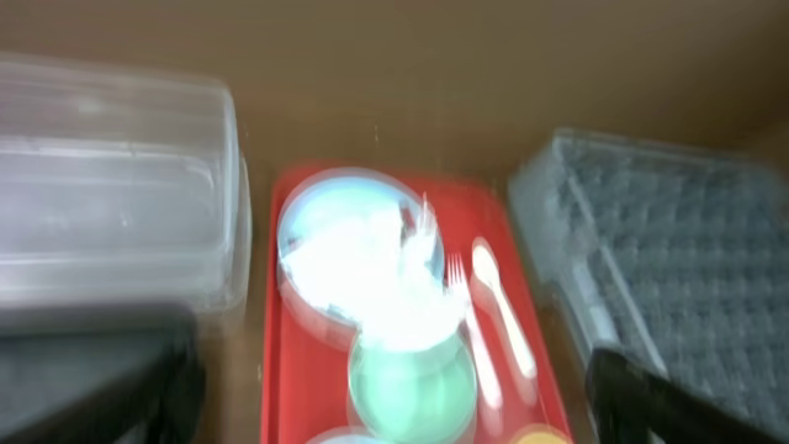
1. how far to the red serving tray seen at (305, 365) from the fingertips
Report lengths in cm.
30.5 cm.
